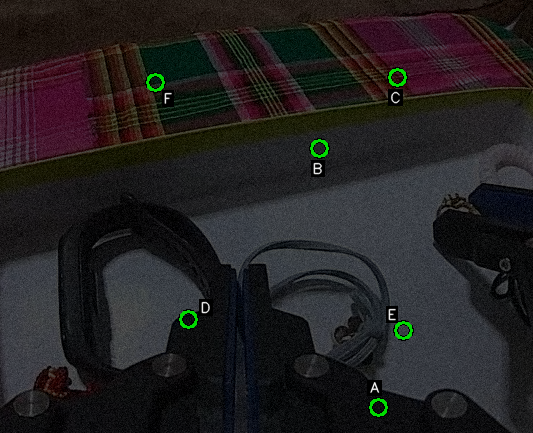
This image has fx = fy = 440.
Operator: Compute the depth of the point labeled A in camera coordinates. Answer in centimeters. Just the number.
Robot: 7.2
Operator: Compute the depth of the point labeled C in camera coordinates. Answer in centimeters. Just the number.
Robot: 25.3
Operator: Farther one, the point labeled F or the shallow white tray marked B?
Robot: point labeled F
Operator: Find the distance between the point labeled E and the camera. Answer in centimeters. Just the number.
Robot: 15.6
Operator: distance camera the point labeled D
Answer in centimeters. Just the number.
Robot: 10.1
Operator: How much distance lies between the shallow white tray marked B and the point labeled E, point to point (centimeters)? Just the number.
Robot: 8.1
